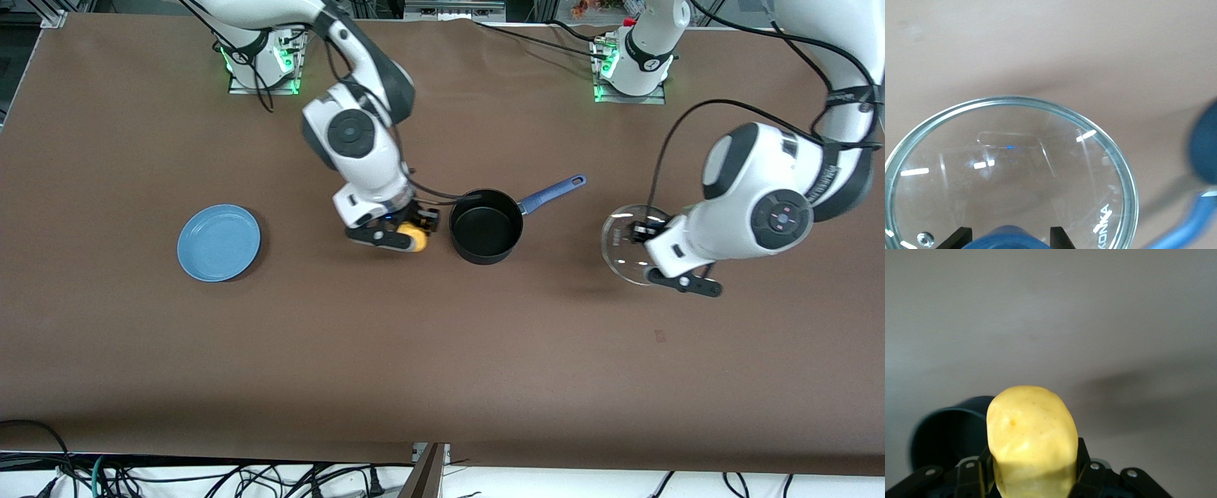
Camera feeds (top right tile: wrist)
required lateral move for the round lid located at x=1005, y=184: left
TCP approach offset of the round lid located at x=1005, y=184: 12.4 centimeters
